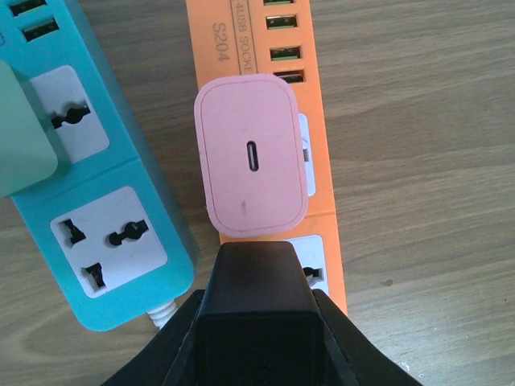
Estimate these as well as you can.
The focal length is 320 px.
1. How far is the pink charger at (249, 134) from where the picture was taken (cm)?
8.3cm
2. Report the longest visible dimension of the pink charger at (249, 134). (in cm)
4.2cm
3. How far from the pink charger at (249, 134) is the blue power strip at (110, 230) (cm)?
7.1cm
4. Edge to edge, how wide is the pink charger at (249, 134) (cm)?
2.7cm
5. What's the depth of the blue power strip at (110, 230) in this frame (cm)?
12.0cm
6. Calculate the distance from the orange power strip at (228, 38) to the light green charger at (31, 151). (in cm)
7.9cm
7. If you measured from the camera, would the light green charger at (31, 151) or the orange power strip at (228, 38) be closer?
the light green charger
